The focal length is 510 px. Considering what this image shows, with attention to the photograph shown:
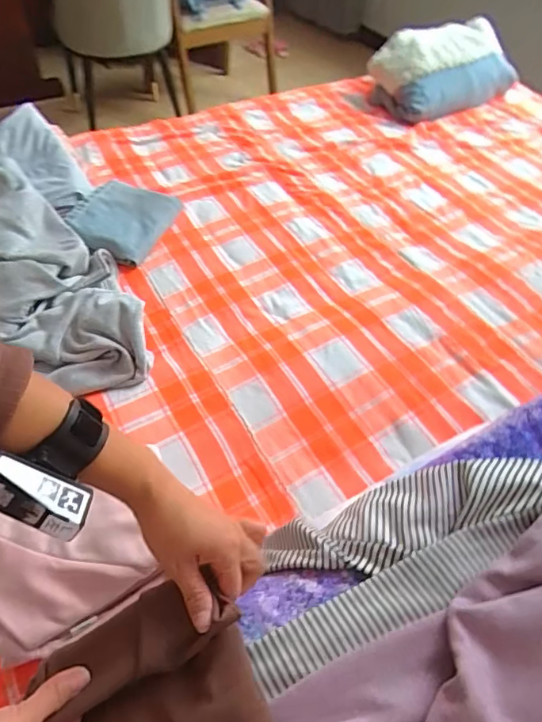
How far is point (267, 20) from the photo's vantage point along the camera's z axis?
82.34 inches

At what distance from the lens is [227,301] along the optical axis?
3.236 feet

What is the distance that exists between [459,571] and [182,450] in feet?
1.446

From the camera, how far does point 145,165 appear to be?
128.3cm

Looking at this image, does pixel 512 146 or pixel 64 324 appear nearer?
pixel 64 324

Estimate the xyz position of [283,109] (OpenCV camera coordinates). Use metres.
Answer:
(0.036, -0.731, 1.478)

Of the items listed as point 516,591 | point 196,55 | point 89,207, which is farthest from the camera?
point 196,55

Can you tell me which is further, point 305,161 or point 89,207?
point 305,161

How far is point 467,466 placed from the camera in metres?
0.487

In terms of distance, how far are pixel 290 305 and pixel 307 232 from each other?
23.1 cm

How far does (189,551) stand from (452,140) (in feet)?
4.425

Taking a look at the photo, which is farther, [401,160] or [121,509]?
[401,160]

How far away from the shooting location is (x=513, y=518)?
449 millimetres

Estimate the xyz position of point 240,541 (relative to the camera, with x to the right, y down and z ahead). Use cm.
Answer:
(-2.5, 14.6, 41.1)

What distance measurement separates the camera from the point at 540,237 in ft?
3.676

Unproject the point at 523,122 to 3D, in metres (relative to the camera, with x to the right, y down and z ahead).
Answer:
(0.723, -0.685, 1.458)

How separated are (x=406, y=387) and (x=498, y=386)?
0.157 meters

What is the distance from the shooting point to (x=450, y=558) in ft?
1.429

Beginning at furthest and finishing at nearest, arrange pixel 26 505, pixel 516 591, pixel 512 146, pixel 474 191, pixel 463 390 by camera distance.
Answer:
pixel 512 146, pixel 474 191, pixel 463 390, pixel 516 591, pixel 26 505

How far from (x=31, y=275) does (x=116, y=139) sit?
62.3cm

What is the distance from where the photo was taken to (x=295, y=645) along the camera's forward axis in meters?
0.406

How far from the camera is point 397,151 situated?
1.344 m

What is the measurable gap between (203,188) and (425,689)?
3.669 ft
